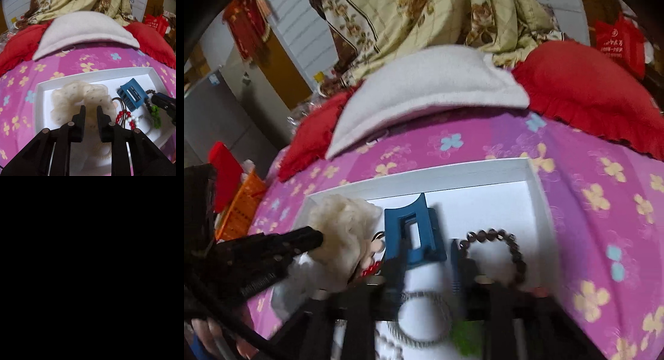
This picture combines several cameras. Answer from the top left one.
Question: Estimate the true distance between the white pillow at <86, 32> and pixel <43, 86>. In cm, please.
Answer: around 21.4 cm

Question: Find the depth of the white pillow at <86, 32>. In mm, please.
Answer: around 236 mm

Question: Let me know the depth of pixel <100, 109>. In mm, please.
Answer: around 109 mm

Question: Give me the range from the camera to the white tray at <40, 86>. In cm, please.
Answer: around 17.6 cm

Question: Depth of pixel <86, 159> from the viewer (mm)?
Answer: around 118 mm

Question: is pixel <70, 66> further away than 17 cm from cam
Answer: yep

